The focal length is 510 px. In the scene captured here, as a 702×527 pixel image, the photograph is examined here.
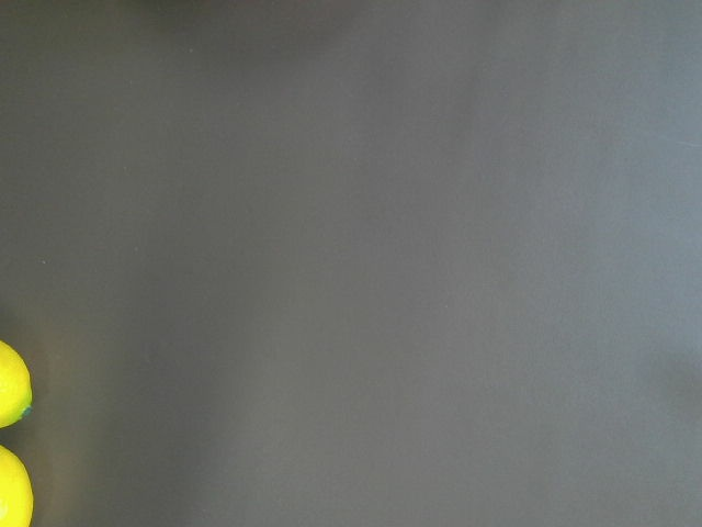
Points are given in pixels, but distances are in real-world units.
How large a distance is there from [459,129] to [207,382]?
0.910 ft

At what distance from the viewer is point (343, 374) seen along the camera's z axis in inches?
15.21

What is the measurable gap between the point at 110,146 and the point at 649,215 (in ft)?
1.41

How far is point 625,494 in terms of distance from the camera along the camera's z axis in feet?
1.26

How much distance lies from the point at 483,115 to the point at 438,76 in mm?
48

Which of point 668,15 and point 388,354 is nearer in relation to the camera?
point 388,354

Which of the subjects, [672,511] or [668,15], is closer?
[672,511]

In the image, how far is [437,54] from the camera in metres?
0.41

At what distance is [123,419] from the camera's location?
14.96 inches

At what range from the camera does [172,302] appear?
388 millimetres

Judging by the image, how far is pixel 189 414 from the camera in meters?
0.38

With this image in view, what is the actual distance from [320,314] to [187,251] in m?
0.11

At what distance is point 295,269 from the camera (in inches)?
15.43

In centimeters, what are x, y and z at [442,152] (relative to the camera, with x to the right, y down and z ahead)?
(7.1, -8.7, 40.2)

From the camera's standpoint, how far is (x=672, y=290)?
397mm

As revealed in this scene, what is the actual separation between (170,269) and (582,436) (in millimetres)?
340

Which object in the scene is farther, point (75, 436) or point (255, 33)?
point (255, 33)

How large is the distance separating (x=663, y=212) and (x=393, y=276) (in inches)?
8.70

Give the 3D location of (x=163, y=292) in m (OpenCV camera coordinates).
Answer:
(-0.144, 0.023, 0.388)

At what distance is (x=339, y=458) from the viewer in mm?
381

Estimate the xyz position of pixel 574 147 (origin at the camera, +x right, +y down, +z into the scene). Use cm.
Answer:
(17.7, -9.1, 40.5)
